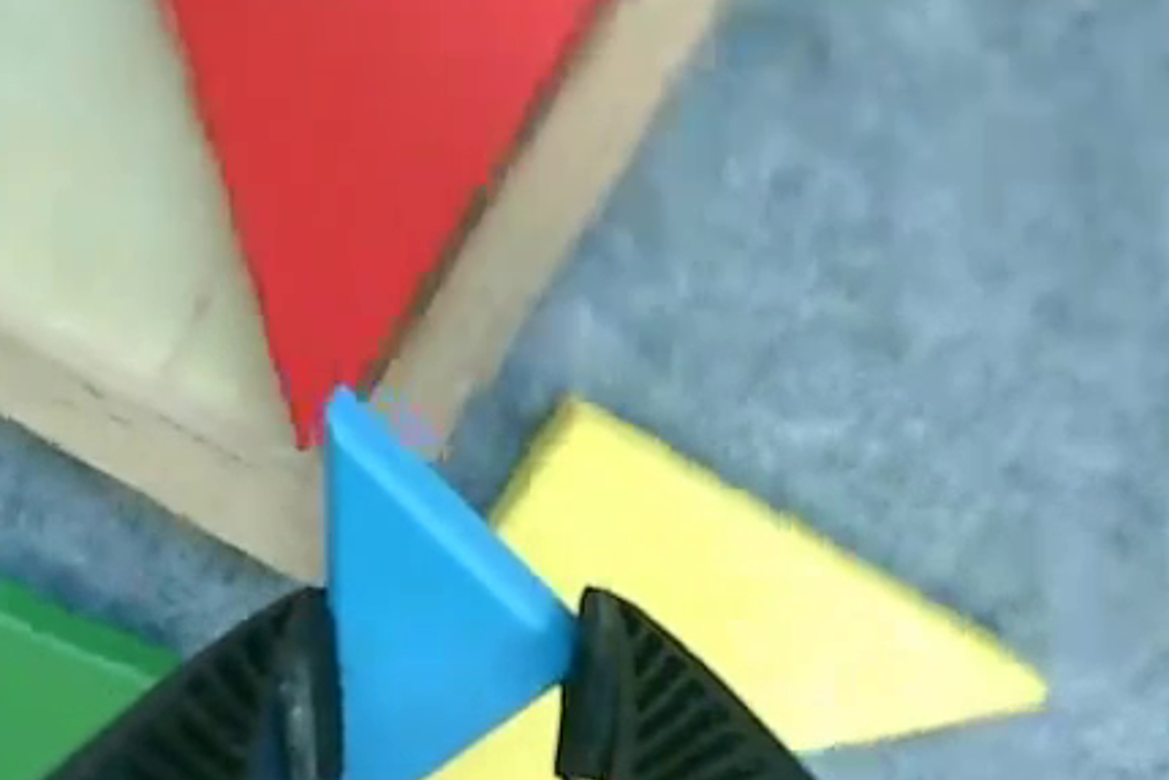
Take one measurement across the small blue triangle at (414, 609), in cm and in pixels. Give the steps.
Physical size ≈ 2.2 cm
Edge pixels: (330, 611), (564, 608)
Size in the image = √((564 - 330)² + (611 - 608)²) = 234 px
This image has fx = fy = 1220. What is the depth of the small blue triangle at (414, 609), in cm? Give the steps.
Distance from the camera = focal length × physical size / size in the image = 1220 × 2.2 / 234 = 11.5 cm
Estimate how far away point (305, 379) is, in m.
0.136
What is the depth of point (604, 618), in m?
0.114
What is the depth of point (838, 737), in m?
0.146
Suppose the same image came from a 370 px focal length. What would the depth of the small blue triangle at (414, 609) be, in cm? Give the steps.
Distance from the camera = focal length × physical size / size in the image = 370 × 2.2 / 234 = 3.5 cm
